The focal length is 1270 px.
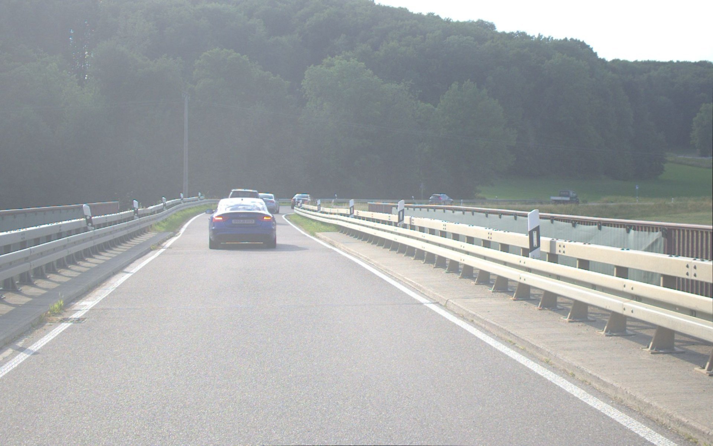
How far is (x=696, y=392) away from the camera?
8349 mm

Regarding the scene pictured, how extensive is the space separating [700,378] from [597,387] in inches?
29.8

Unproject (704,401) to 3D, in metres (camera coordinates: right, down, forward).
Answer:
(2.21, 1.15, 8.01)

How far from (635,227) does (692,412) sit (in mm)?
7339

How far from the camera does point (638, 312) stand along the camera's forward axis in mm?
12126

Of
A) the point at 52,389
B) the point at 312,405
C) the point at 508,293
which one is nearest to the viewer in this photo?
the point at 312,405

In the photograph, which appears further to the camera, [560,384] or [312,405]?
[560,384]

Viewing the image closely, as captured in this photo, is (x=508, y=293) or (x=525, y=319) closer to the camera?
(x=525, y=319)

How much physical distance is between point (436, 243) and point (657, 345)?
39.2 feet

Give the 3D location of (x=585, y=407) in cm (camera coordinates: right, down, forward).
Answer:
(155, 125, 851)

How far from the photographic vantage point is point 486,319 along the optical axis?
13.9 m

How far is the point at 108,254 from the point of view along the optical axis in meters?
25.4

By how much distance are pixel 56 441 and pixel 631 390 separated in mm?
3965

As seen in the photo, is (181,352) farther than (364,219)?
No

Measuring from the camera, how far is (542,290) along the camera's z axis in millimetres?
16234

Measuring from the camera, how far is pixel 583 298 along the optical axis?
13.4m

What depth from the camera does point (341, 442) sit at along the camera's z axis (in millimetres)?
7341

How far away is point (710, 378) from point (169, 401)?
3.77 meters

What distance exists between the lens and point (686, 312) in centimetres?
965

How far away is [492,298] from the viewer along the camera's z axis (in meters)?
15.4

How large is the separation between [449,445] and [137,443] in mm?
1804

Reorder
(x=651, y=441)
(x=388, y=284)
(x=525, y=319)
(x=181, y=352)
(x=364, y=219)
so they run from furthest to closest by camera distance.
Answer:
(x=364, y=219)
(x=388, y=284)
(x=525, y=319)
(x=181, y=352)
(x=651, y=441)

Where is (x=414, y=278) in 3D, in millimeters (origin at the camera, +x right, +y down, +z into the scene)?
(948, 921, 19833)
